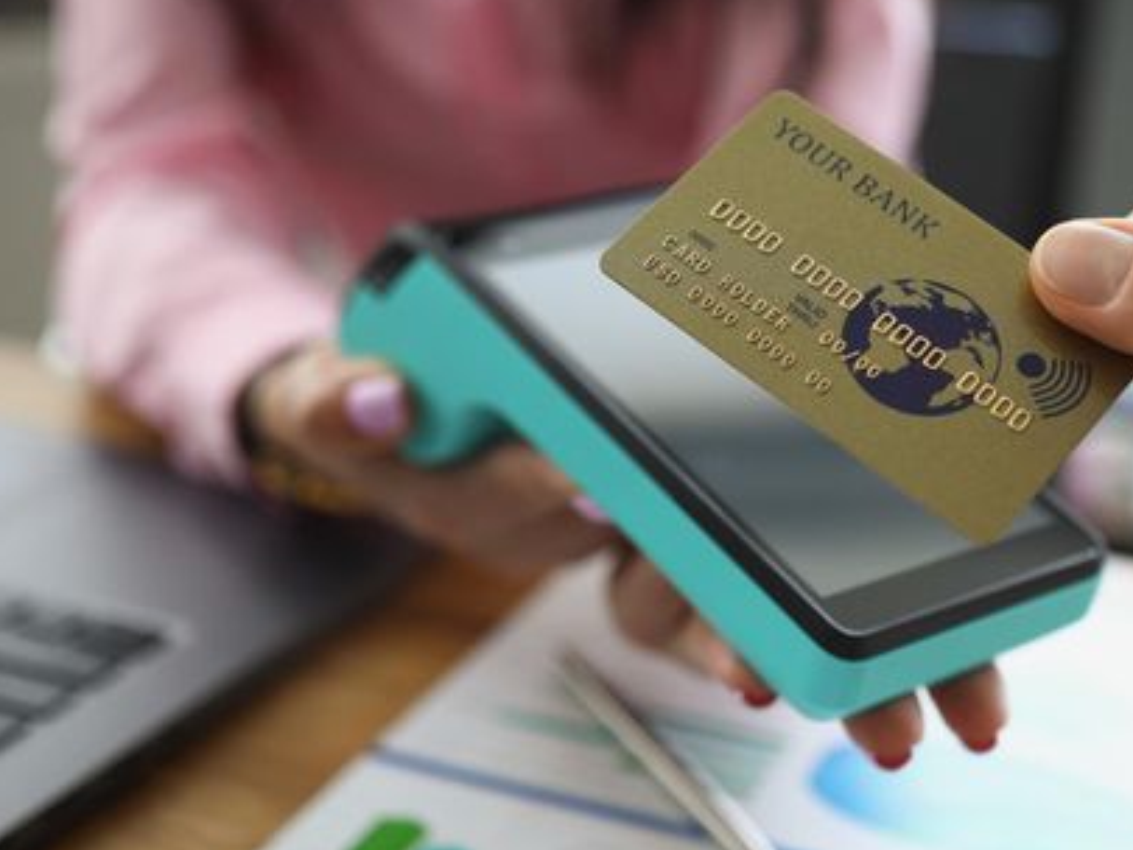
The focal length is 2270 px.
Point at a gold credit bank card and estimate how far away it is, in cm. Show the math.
Location: (871, 311)
Opposite edges: (675, 183), (1067, 451)
Span in the image = sqrt((1067 - 675)^2 + (451 - 183)^2) = 475 px
Physical span: about 8.2 cm
Depth = focal length * physical span / span in the image = 2270 * 8.2 / 475 = 39.2 cm
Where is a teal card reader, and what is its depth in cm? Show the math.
Location: (700, 462)
Opposite edges: (376, 255), (1014, 647)
Span in the image = sqrt((1014 - 376)^2 + (647 - 255)^2) = 749 px
Physical span: about 15.5 cm
Depth = focal length * physical span / span in the image = 2270 * 15.5 / 749 = 47.0 cm
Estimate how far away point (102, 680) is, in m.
0.503
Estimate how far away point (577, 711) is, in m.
0.517
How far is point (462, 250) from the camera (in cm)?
51.8
